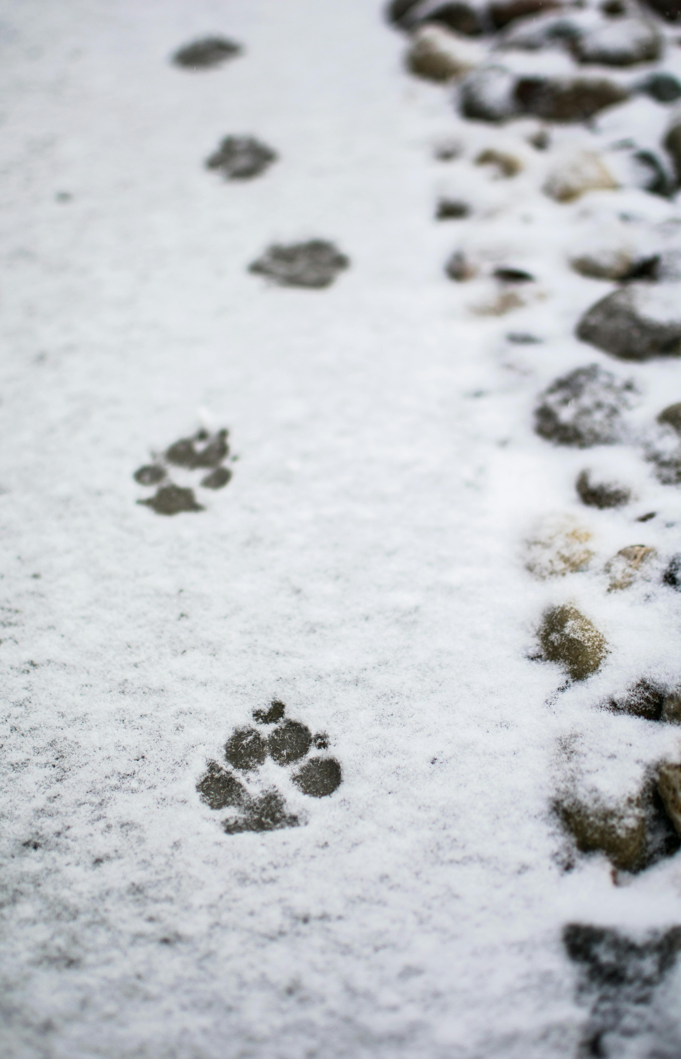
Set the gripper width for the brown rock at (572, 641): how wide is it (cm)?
3.7 centimetres, roughly.
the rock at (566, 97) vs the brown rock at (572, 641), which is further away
The farther one is the rock.
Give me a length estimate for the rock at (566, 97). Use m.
Roughly 0.104 metres.
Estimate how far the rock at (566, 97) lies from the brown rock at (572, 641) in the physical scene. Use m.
Estimated: 0.549 metres.
